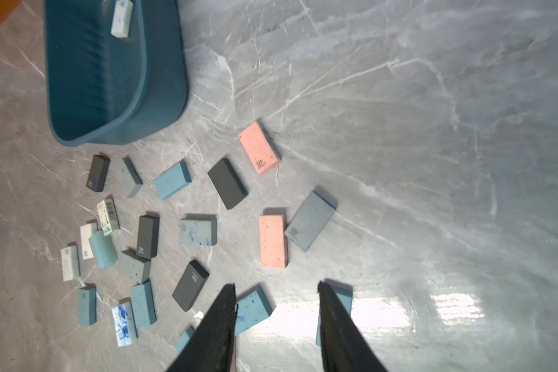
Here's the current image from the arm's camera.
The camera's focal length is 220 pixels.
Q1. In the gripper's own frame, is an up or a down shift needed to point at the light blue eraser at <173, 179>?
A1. down

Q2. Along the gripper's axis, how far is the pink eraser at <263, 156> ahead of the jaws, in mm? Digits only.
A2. 133

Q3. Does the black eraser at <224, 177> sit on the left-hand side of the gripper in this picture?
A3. yes

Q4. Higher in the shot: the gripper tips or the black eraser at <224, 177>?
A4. the black eraser at <224, 177>

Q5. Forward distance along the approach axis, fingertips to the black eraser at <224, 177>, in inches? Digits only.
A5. 5.5

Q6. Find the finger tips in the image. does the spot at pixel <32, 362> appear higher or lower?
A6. lower

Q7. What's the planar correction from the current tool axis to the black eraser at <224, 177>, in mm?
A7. left by 57, down by 20

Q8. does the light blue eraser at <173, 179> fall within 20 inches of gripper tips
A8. yes

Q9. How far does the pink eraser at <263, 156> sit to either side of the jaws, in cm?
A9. left by 1.5

